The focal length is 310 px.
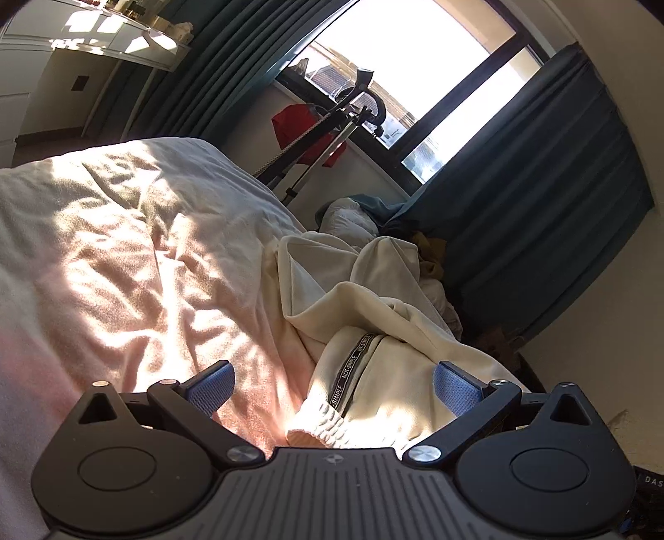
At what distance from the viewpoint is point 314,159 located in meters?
1.301

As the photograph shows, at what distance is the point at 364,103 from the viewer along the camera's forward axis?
3.635 feet

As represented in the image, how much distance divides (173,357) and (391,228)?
1191 millimetres

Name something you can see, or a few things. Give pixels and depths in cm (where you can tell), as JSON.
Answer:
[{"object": "teal curtain", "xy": [540, 208], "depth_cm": 148.5}, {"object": "white dresser", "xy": [84, 46]}, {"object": "pink bed cover", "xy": [125, 270], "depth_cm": 21.8}, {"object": "red bag", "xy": [291, 124], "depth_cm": 120.9}]

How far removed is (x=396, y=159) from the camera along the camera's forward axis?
1579mm

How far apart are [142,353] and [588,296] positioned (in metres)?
2.382

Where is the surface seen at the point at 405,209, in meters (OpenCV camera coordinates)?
(0.329, -0.380, 1.403)

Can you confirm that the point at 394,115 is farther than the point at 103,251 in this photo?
Yes

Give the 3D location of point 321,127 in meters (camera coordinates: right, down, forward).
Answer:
(-0.039, -0.448, 0.774)

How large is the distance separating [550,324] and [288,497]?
2.333 m

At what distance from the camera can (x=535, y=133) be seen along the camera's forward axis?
1.260m

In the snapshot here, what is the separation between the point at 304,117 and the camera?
1.191 m

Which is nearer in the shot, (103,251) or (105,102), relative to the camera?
(103,251)

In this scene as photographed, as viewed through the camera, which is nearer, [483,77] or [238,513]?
[238,513]

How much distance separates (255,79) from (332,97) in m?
0.417

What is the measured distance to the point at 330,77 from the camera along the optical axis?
139.0cm

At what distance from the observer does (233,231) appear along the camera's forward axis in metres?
0.397

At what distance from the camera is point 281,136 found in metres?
1.269
